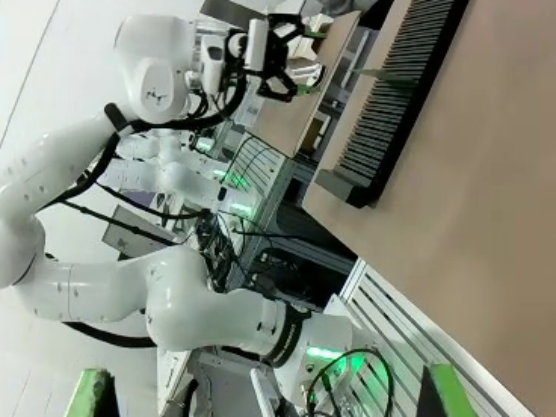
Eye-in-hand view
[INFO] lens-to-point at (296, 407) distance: 106 cm
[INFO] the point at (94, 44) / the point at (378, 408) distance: 466 cm
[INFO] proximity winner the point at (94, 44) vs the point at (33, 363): the point at (33, 363)
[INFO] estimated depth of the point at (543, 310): 45 cm
